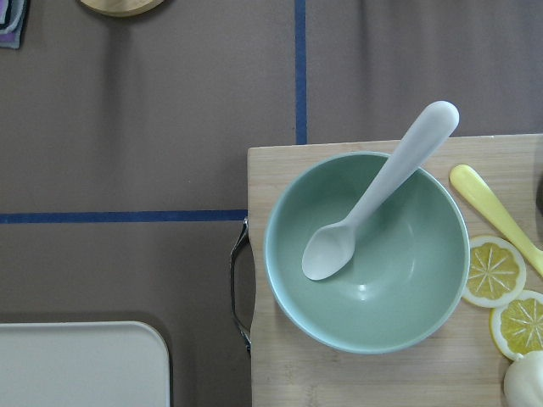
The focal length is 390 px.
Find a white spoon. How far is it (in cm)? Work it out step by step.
Position in the image: (373, 194)
Edges: (306, 276), (455, 107)
Span in pixels = √((455 − 306)² + (276 − 107)²) = 225 px
Physical span ≈ 15.9 cm
Depth = focal length × physical span ÷ span in pixels = 390 × 15.9 ÷ 225 = 27.6 cm
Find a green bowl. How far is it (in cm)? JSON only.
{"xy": [406, 279], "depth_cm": 29.4}
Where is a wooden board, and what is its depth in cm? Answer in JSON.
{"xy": [280, 373], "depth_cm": 32.9}
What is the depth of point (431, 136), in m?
0.24
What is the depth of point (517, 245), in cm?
32.2
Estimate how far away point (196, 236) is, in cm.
36.2
